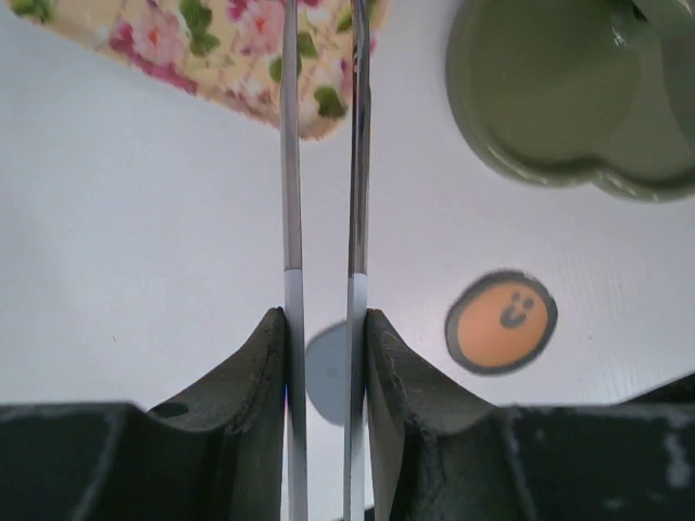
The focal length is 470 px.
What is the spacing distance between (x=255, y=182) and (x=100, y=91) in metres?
0.110

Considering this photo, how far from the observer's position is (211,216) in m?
0.312

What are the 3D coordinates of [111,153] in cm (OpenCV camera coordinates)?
(-15.2, -6.9, 29.4)

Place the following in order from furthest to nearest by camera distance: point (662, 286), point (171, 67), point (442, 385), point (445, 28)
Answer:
point (662, 286), point (445, 28), point (171, 67), point (442, 385)

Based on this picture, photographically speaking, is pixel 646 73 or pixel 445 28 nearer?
pixel 445 28

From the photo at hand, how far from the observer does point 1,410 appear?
3.3 centimetres

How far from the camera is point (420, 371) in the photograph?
94mm

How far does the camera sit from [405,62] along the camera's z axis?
317 mm

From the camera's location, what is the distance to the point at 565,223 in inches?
14.20

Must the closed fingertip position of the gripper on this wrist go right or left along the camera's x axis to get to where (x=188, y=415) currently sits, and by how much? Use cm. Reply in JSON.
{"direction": "left", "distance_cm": 1.8}

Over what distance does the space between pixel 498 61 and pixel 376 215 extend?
0.133m

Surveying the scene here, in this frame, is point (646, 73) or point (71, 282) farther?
point (646, 73)

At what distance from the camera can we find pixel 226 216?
0.314 meters

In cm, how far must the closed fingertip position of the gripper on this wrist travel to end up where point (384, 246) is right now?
19.4

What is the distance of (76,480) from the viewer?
0.031 metres

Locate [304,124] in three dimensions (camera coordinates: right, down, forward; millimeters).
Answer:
(-29, -90, 309)

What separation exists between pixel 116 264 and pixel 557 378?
34.9 cm

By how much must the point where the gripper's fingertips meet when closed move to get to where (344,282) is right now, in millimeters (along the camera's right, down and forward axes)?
(4, -2, 188)

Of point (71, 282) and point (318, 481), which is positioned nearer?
point (71, 282)

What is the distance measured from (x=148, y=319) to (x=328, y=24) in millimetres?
231

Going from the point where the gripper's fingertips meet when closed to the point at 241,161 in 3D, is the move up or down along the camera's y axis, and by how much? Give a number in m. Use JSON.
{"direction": "up", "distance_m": 0.084}

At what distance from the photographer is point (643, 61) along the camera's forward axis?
343mm

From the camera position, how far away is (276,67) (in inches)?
11.78

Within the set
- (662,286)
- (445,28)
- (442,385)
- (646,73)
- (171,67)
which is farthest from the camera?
(662,286)

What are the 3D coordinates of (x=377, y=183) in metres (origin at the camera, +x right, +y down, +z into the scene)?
(0.021, -0.054, 0.329)

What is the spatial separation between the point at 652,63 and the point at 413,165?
0.193 metres

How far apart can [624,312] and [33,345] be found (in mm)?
446
